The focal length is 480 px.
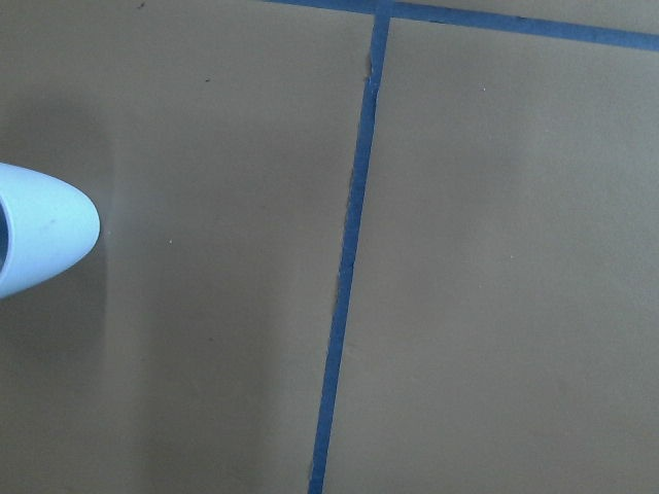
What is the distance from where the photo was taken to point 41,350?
342mm

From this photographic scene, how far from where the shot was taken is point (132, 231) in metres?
0.332

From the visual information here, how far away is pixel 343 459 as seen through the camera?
1.124ft

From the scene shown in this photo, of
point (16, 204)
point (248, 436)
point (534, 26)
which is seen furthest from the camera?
point (248, 436)

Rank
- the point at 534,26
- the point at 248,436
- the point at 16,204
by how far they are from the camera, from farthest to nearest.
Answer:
the point at 248,436
the point at 534,26
the point at 16,204

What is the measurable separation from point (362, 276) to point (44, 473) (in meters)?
0.278

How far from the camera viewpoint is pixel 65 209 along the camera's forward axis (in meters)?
0.281

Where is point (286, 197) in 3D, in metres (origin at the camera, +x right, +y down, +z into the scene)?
(-0.030, -0.033, 0.327)

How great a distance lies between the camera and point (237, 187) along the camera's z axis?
32.7cm

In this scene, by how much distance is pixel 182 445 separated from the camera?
1.134ft

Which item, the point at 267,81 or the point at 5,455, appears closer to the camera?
the point at 267,81

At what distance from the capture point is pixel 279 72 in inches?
12.54

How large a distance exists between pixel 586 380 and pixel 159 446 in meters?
0.308

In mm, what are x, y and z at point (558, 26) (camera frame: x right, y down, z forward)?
(149, -143, 311)

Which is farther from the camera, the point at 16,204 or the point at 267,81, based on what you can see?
the point at 267,81

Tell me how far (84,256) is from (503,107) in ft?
1.001

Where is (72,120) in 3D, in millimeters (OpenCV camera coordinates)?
(-177, -85, 326)

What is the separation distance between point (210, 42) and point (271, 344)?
21.0cm

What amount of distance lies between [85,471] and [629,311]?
406 mm

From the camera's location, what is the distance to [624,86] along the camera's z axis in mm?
313

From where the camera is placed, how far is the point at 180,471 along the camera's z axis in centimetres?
34.8

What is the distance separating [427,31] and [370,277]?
0.168 meters
